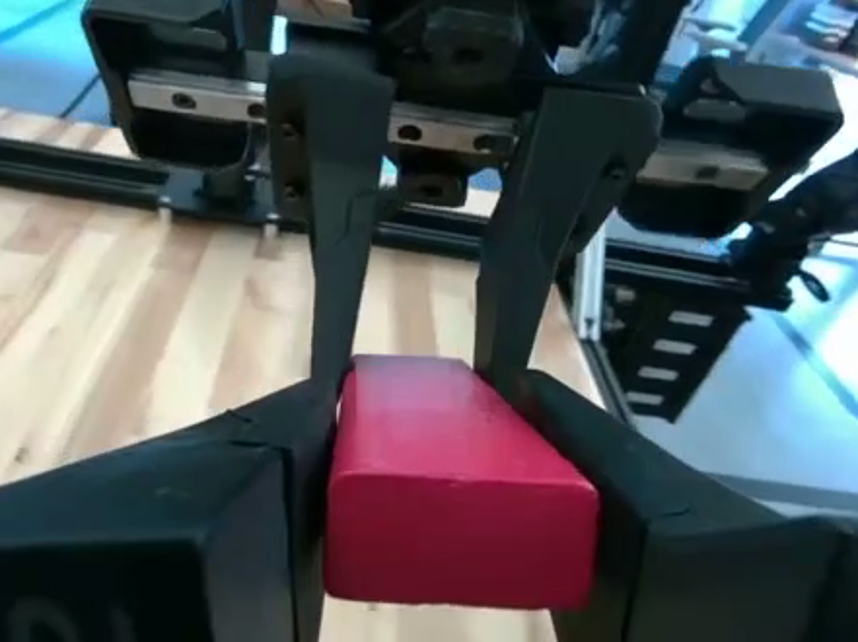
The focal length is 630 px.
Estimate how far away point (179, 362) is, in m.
0.48
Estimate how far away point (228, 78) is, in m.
0.17
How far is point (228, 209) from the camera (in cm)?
64.2
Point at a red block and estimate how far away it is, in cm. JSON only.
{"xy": [462, 512], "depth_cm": 6.9}
